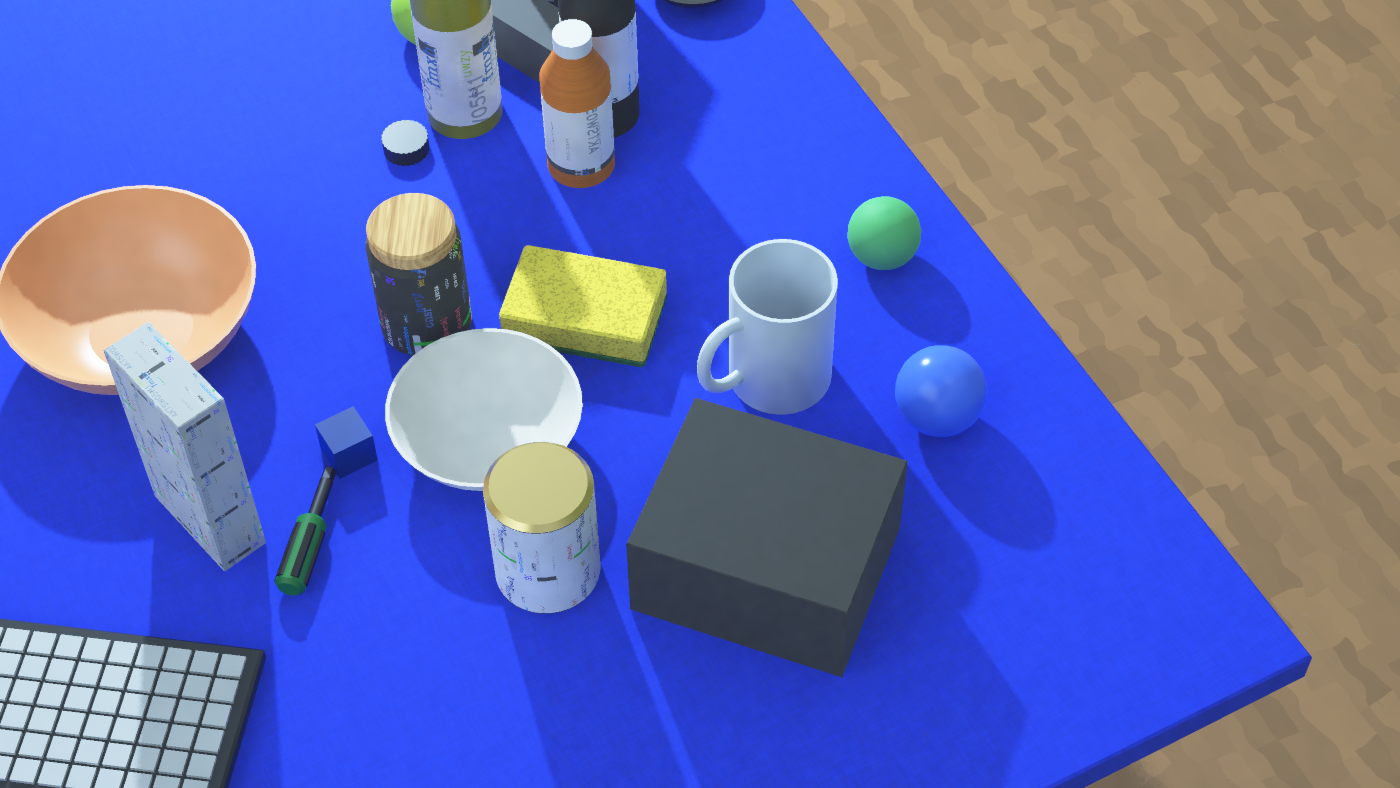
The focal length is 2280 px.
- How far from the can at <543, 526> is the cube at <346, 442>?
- 0.21 m
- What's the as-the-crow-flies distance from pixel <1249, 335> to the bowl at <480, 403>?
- 1.42 m
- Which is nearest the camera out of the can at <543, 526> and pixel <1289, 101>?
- the can at <543, 526>
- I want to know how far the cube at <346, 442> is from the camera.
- 1.64 m
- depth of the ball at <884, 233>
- 1.72 m
